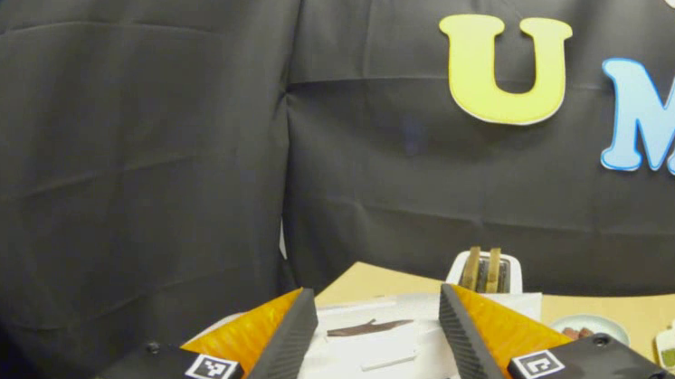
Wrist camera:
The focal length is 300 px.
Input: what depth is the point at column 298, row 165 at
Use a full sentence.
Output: The camera sees the point at column 298, row 165 at a depth of 0.975 meters.
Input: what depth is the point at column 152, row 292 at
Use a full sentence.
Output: The camera sees the point at column 152, row 292 at a depth of 0.673 meters.
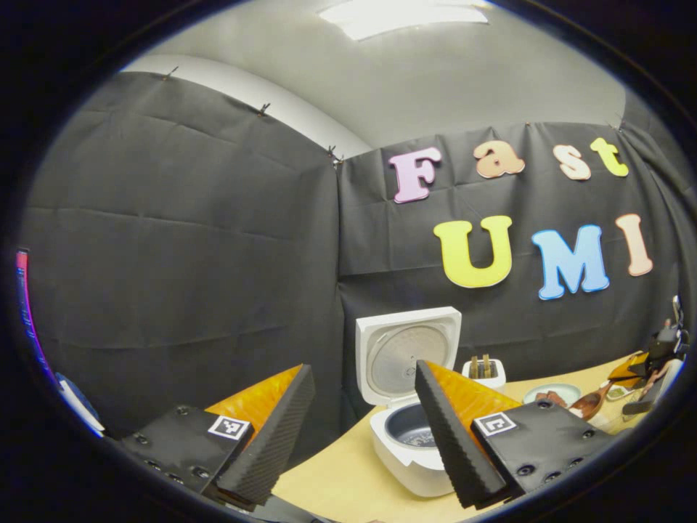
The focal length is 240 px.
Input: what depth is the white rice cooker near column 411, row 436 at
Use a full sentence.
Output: The camera sees the white rice cooker near column 411, row 436 at a depth of 0.396 meters.
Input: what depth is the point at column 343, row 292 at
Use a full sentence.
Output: The camera sees the point at column 343, row 292 at a depth of 1.212 meters.
